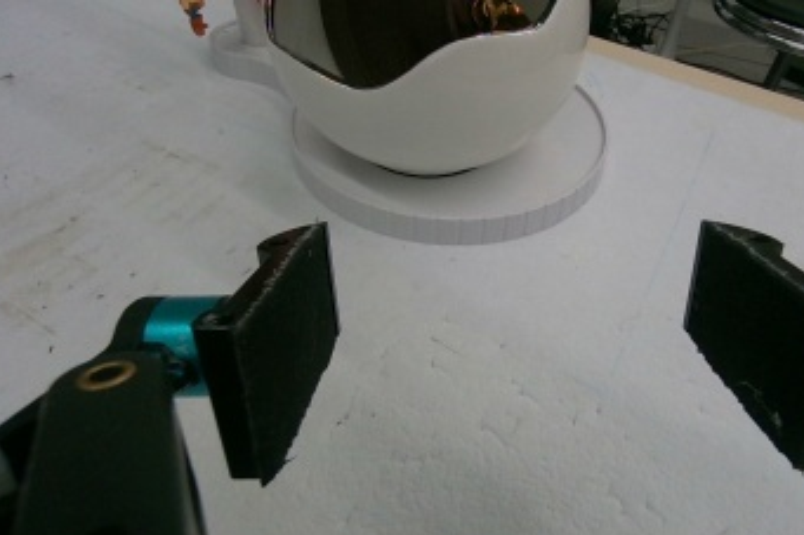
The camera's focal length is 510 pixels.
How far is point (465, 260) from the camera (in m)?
0.222
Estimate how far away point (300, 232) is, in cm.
10.1
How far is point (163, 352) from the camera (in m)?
0.078
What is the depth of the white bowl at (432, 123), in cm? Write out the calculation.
Physical size ≈ 11.3 cm
Edges: (284, 87), (571, 87)
Apparent size = 571 - 284 = 287 px
Depth = focal length * physical size / apparent size = 510 * 11.3 / 287 = 20.1 cm
